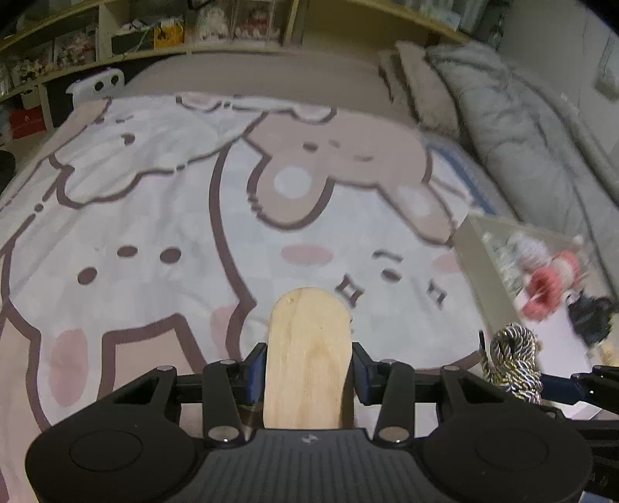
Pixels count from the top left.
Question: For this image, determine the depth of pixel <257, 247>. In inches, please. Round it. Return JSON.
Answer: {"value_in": 10}

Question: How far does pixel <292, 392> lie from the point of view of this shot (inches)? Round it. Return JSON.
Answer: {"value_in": 5}

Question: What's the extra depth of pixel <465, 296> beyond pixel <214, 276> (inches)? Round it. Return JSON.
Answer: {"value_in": 2}

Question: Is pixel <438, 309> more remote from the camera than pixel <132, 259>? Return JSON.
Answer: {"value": true}

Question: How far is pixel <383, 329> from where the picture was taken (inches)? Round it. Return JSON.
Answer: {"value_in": 10}

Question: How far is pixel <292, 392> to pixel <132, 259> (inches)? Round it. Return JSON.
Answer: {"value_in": 8}

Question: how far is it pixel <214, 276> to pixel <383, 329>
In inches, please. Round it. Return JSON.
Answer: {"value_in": 6}

